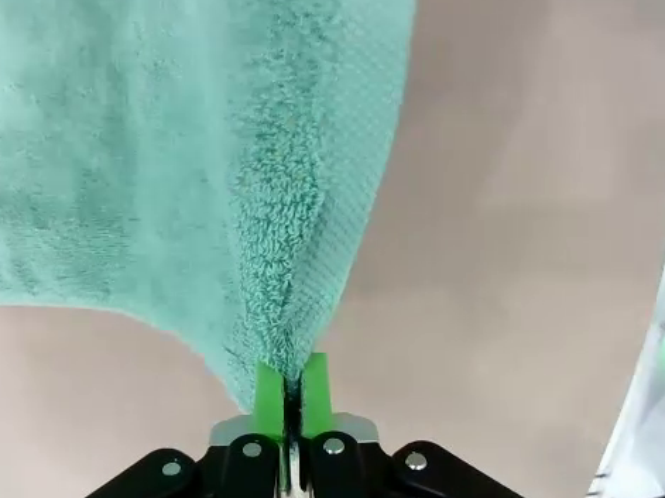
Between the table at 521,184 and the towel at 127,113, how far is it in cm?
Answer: 18.1 cm
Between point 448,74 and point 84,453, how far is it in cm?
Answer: 30.0 cm
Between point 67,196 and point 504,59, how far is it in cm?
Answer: 21.1 cm
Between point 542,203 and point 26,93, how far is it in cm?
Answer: 25.0 cm
